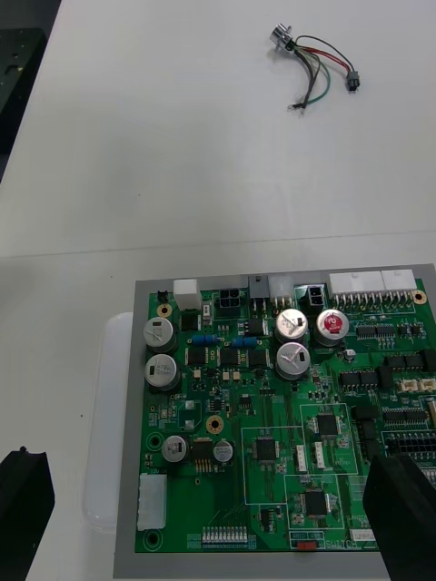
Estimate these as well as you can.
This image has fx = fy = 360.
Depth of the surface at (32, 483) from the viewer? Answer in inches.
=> 3.5 in.
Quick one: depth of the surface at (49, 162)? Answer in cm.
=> 51.6 cm.
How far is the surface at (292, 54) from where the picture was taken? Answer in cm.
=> 58.2 cm.
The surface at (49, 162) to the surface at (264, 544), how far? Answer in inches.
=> 21.0 in.
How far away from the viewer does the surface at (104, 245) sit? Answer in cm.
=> 43.9 cm.
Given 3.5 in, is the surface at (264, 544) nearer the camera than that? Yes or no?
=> No.
